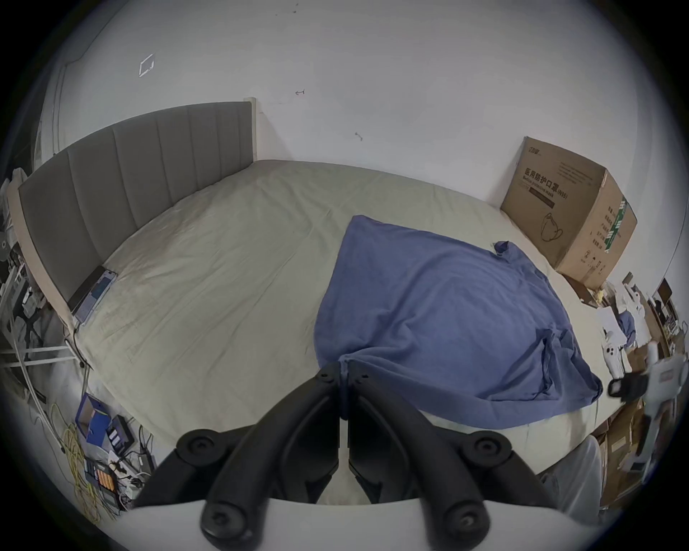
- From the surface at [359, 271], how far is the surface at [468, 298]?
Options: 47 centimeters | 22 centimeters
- 22 centimeters
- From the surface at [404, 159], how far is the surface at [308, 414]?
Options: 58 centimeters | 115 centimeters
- 115 centimeters
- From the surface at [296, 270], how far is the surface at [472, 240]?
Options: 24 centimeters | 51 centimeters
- 51 centimeters
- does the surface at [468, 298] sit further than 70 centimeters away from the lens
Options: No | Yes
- No
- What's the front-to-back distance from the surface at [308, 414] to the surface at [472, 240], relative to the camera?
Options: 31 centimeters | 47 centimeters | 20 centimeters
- 47 centimeters
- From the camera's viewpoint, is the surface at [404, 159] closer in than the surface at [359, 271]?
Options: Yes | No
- No
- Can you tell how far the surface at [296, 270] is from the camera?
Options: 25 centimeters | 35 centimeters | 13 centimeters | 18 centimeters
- 35 centimeters
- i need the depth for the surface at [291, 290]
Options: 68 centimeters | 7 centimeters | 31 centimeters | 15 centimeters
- 31 centimeters
